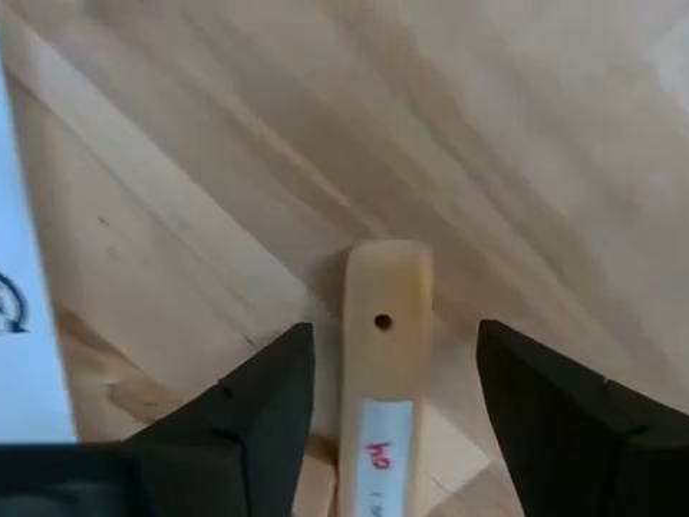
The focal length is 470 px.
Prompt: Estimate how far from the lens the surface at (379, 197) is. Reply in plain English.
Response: The distance from the camera to the surface at (379, 197) is 0.107 meters.

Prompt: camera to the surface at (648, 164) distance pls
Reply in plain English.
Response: The range from the camera to the surface at (648, 164) is 0.107 meters.

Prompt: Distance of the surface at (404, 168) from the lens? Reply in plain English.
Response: The depth at the surface at (404, 168) is 0.105 meters.

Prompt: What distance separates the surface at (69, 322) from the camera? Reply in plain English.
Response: The picture puts the surface at (69, 322) at a depth of 0.114 meters.

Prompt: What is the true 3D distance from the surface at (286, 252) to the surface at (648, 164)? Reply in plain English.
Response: The distance of the surface at (286, 252) from the surface at (648, 164) is about 0.088 meters.

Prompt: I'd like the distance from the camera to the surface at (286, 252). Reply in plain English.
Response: From the viewpoint of this photo, the surface at (286, 252) is 0.110 meters away.

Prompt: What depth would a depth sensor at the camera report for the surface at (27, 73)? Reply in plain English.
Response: Along the camera's viewing axis, the surface at (27, 73) is 0.100 meters out.

